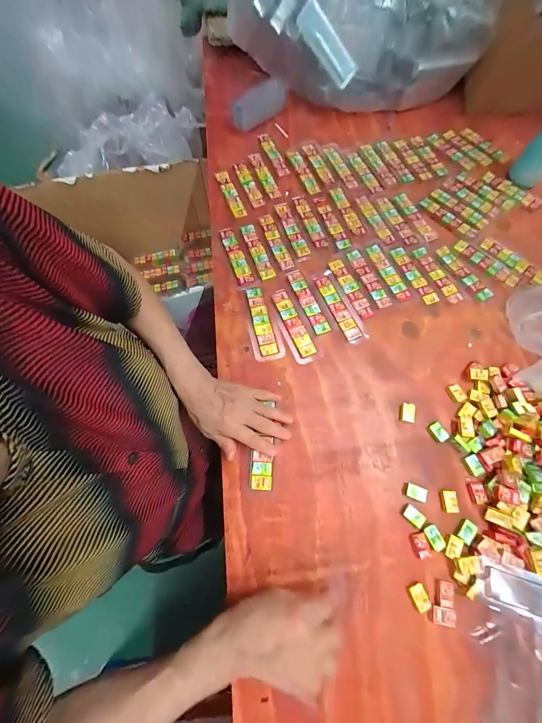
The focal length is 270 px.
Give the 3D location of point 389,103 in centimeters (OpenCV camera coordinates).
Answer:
(26.1, -56.5, 60.0)

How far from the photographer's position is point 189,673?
0.818 feet

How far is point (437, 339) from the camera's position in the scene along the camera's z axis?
0.436 m

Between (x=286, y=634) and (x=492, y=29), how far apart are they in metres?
1.031

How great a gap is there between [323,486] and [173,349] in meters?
0.272

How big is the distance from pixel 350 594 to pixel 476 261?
0.544 m

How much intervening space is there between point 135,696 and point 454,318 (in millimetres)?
593

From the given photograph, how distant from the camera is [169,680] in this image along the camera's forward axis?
24.9 centimetres

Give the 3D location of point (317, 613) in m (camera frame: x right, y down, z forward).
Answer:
(0.047, 0.253, 0.275)

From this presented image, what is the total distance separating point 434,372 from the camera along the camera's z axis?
16.64 inches

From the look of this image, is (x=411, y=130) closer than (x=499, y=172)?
No

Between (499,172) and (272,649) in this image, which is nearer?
(272,649)

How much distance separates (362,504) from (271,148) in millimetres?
669

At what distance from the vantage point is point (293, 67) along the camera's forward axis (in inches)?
23.50

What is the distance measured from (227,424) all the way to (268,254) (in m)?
0.299

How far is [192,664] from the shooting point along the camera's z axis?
25.3 cm

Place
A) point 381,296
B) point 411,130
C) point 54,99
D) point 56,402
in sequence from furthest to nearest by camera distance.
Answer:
point 54,99 > point 411,130 > point 381,296 > point 56,402

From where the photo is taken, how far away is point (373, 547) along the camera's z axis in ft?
1.110

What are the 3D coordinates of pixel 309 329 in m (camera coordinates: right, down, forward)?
(0.060, -0.051, 0.431)

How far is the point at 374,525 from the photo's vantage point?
1.137ft

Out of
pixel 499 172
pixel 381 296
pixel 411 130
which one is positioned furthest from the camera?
pixel 411 130

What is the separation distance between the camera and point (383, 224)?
1.648 feet
